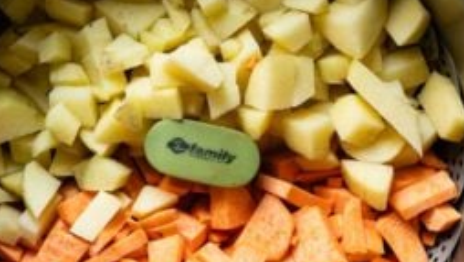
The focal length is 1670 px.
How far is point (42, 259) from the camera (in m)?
0.741
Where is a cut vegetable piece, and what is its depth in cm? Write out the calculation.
Pixel: (386, 103)
Edge pixels: (351, 63), (421, 152)
Apparent span = √((421 - 351)² + (152 - 63)²) = 113 px
True span ≈ 5.0 cm
Distance = focal length · true span / apparent span = 1670 · 5.0 / 113 = 73.9 cm
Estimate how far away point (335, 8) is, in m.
0.739
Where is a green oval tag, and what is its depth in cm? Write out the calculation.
Pixel: (201, 152)
Edge pixels: (145, 141), (260, 163)
Apparent span = √((260 - 145)² + (163 - 141)²) = 117 px
True span ≈ 5.2 cm
Distance = focal length · true span / apparent span = 1670 · 5.2 / 117 = 74.2 cm
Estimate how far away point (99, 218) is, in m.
0.737
